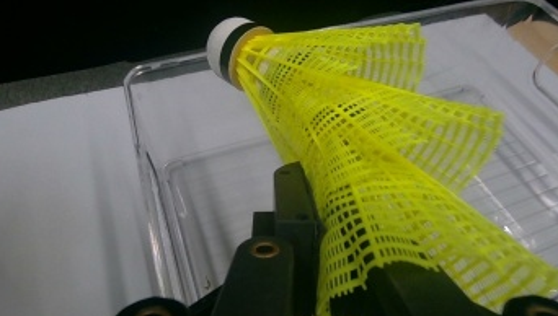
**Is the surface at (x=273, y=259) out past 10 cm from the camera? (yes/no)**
no

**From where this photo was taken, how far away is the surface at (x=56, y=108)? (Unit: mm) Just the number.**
249

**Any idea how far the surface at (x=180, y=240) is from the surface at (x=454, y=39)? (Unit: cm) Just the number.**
29.4

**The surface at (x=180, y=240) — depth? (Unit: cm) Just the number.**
19.9

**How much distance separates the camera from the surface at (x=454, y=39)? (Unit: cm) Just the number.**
32.6

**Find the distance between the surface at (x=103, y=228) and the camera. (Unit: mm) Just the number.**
200

